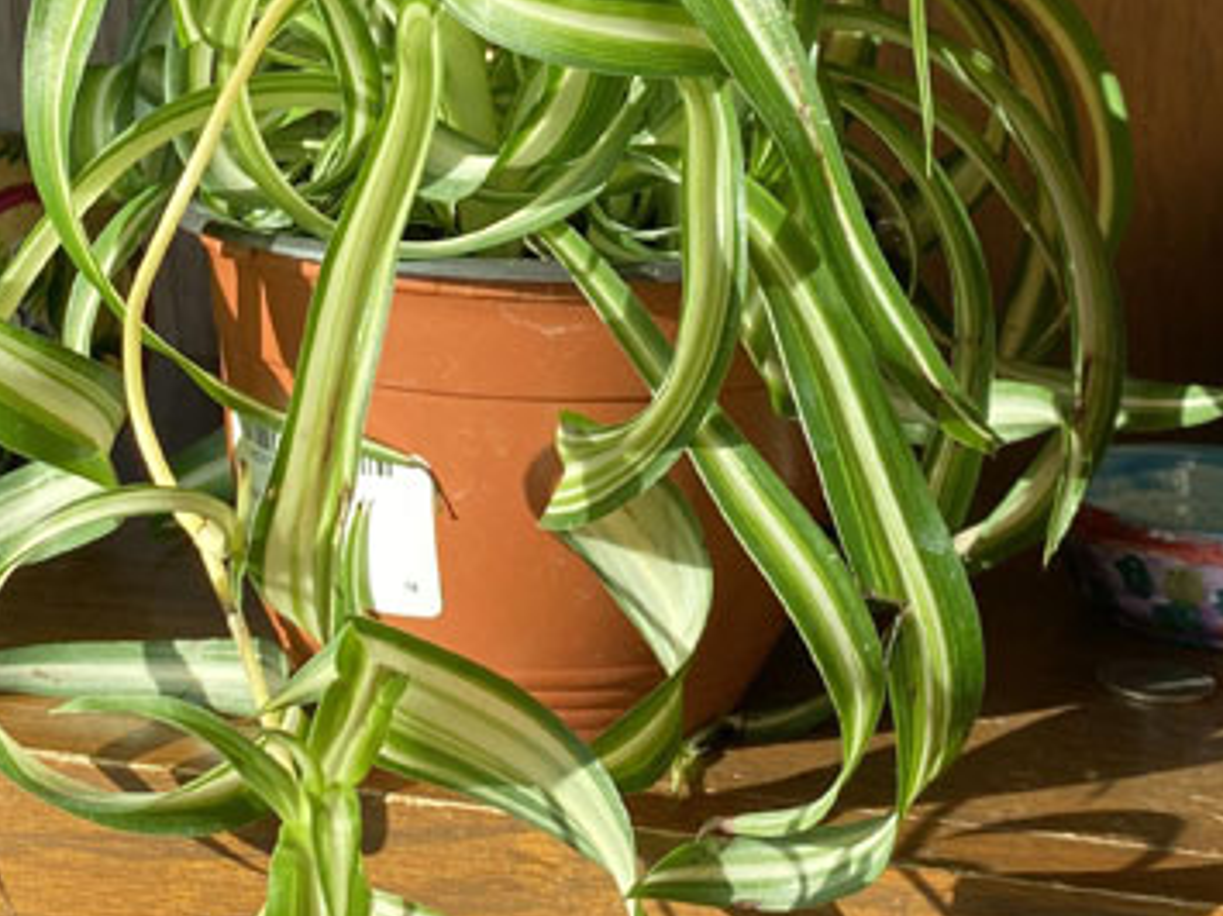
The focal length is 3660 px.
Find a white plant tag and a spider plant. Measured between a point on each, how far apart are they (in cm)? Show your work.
White plant tag: at (387, 521), depth ≈ 92.5 cm
Spider plant: at (518, 101), depth ≈ 91.1 cm
Gap across the image ≈ 11.1 cm
Depth gap = 92.5 - 91.1 = 1.4 cm
Distance = √(gap across the image² + depth gap²) = √(11.1² + 1.4²) = 11.2 cm
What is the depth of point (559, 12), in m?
0.828
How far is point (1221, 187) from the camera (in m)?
1.269
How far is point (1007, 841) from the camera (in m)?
0.908
